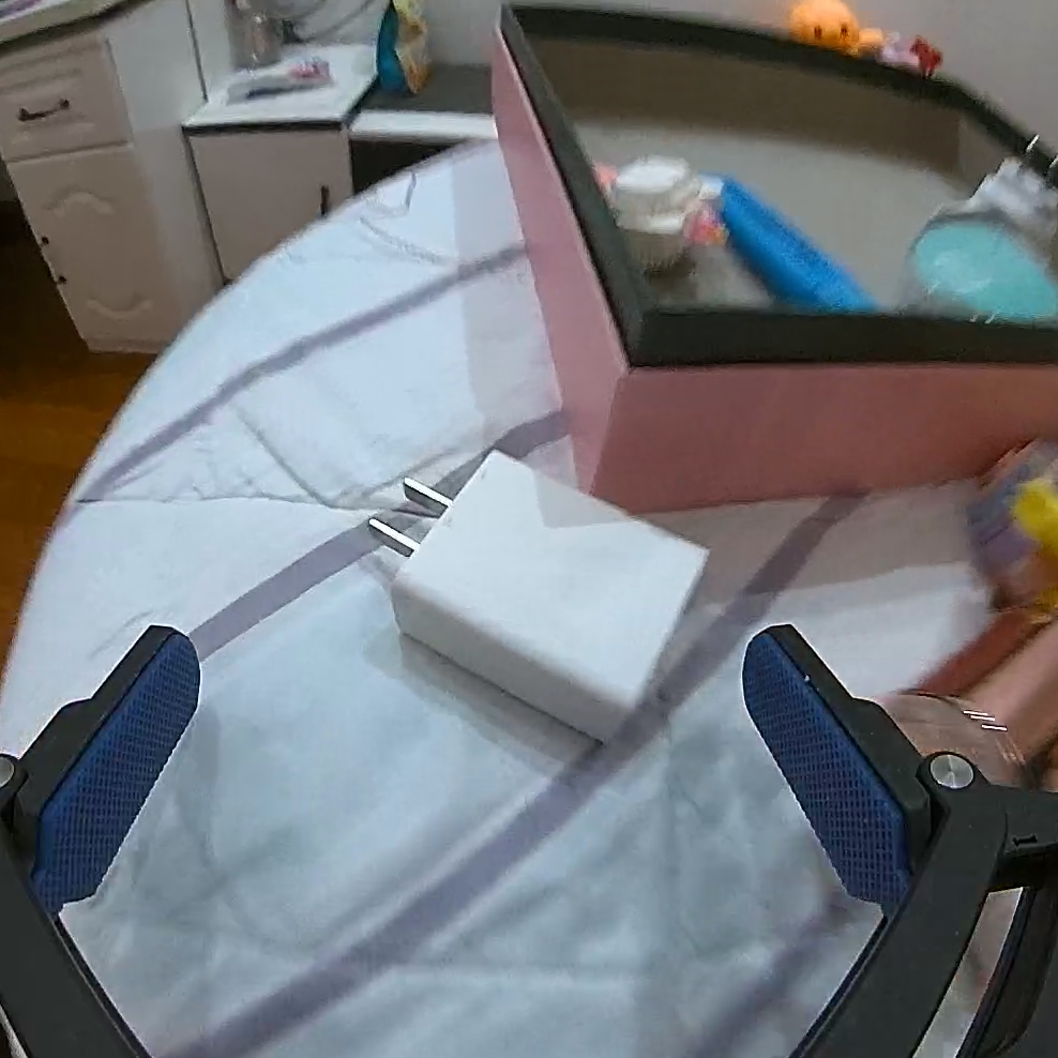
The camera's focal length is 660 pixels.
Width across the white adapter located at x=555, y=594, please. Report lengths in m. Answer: 0.048 m
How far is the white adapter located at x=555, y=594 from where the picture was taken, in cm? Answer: 11.5 cm
